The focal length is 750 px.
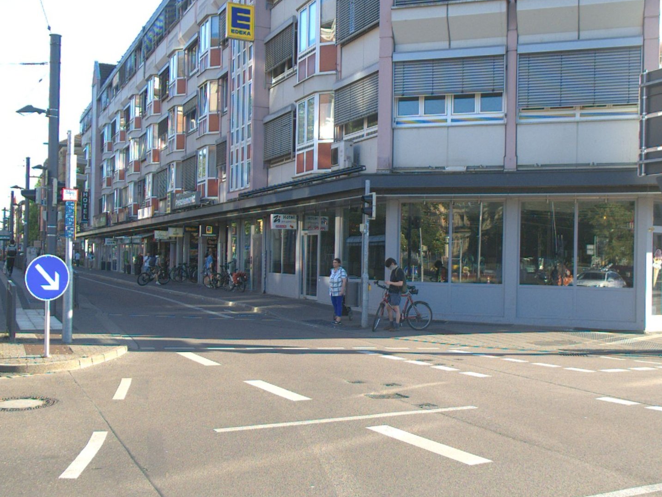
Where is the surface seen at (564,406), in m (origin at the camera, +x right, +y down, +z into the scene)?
(2.57, 1.65, 8.16)

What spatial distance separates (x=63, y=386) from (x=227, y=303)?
17.0 m

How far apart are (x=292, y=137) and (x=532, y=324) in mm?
11756

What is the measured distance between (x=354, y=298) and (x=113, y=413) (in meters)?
11.5

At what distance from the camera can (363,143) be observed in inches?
869

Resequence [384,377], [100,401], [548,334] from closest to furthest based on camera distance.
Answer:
1. [100,401]
2. [384,377]
3. [548,334]

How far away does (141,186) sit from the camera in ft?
177

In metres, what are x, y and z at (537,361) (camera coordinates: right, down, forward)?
(3.41, 1.78, 12.28)

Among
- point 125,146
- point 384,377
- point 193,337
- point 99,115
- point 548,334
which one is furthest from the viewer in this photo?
point 99,115

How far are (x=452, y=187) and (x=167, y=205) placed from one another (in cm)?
2418

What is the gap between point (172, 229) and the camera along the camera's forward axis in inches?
1643

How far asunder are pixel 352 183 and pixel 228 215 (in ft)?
42.7

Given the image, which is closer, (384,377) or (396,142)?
(384,377)

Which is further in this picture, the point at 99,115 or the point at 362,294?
the point at 99,115

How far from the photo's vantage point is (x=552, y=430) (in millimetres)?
6960

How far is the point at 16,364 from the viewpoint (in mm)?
9604

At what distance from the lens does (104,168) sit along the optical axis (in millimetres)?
68364

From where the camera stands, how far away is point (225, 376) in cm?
956

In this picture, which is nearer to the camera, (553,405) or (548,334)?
(553,405)

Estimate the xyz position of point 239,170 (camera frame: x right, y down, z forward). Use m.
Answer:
(-3.79, -3.09, 30.98)

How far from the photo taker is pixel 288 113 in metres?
27.2

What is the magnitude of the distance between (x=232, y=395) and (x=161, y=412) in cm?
110

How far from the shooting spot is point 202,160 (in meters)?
37.1
